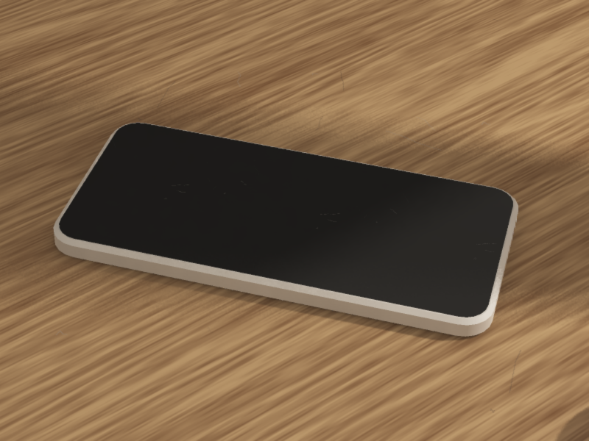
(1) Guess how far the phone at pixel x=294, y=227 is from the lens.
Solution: Approx. 48.5 cm
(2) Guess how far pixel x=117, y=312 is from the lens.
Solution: Approx. 46.3 cm
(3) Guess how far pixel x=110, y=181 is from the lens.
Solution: Approx. 50.2 cm
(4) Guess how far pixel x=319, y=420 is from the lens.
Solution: Approx. 42.8 cm
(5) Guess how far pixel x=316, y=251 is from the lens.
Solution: Approx. 47.6 cm
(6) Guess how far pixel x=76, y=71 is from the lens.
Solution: Approx. 57.0 cm
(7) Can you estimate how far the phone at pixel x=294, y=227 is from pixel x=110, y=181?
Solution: Approx. 6.9 cm
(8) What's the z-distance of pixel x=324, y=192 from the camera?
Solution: Approx. 50.0 cm
